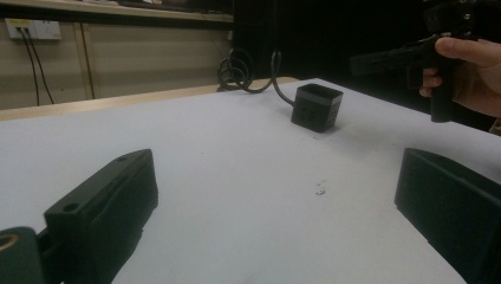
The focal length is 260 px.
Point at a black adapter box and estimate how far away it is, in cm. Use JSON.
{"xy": [317, 103], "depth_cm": 38.2}
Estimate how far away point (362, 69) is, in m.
0.35
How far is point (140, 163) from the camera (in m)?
0.08
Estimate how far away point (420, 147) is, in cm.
39.8
